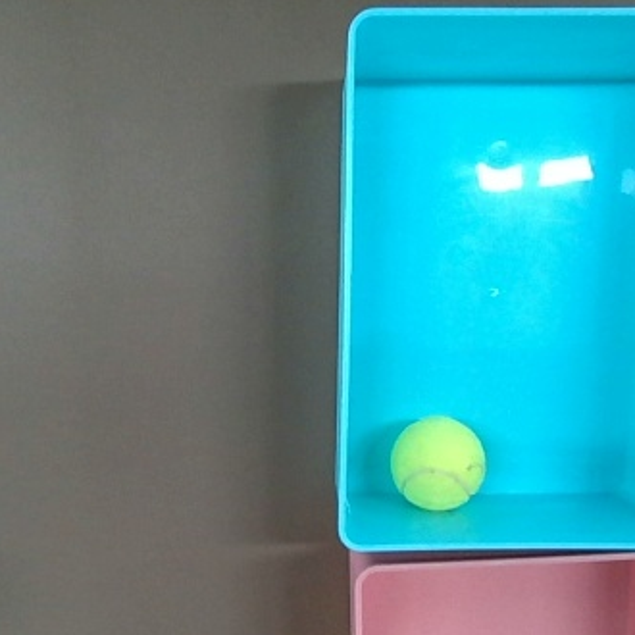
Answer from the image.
Prompt: In a left-right mirrored copy of this photo, which side shows the blue bin at pixel x=549, y=164, right or left?
Response: left

Prompt: Which side of the frame should the arm head for if it wants to touch the yellow-green tennis ball at pixel x=439, y=468: right or left?
Response: right

Prompt: If you counted objects on each side of the photo's vertical midline, which side's count, left or right, would include the blue bin at pixel x=549, y=164?
Response: right

Prompt: If the ratio of the length of the blue bin at pixel x=549, y=164 to the length of the yellow-green tennis ball at pixel x=439, y=468 were reported as less than 1, would that be an error?
Response: yes

Prompt: Moving the yellow-green tennis ball at pixel x=439, y=468 which way, left or right, would make it more off-centre in the picture?
Response: right

